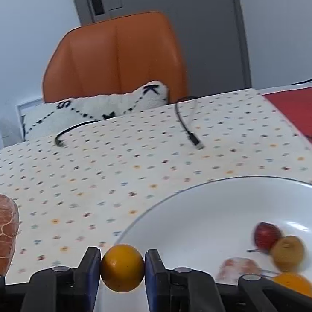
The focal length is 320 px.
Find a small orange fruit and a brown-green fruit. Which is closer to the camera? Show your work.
Small orange fruit: pixel (122, 268), depth ≈ 12.8 cm
Brown-green fruit: pixel (289, 253), depth ≈ 20.5 cm
Depths: 12.8 < 20.5
Closer to the camera: small orange fruit
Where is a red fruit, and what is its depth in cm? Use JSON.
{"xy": [265, 235], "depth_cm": 22.7}
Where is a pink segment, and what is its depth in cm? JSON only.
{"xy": [235, 268], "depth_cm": 19.4}
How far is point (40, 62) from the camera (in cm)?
166.2
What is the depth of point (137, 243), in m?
0.249
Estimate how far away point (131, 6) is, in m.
1.519
